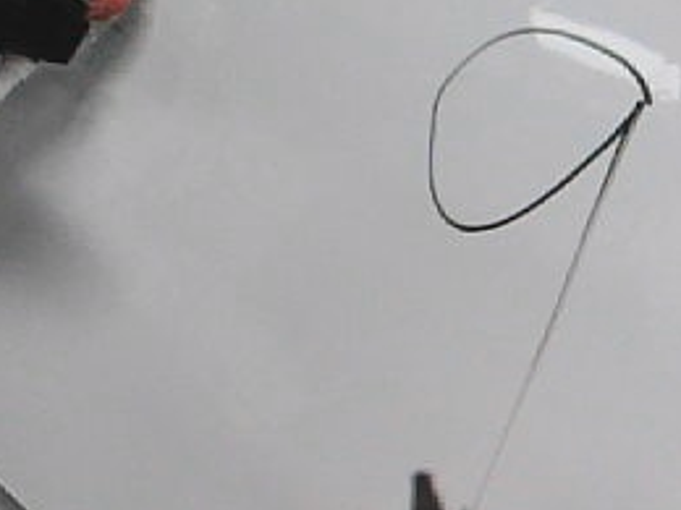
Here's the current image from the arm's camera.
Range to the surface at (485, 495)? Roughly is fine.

approximately 45 cm

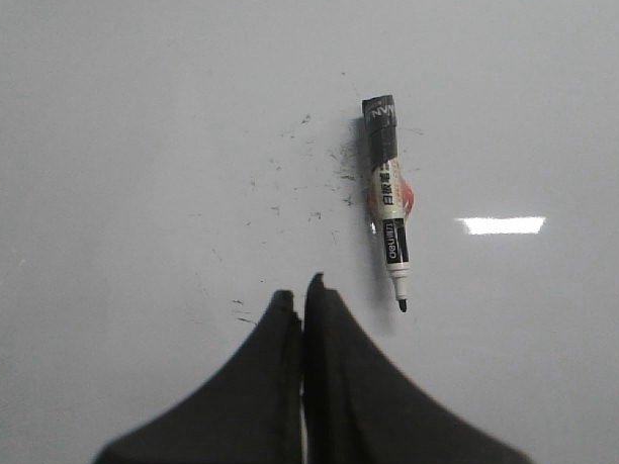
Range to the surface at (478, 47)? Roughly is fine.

approximately 36 cm

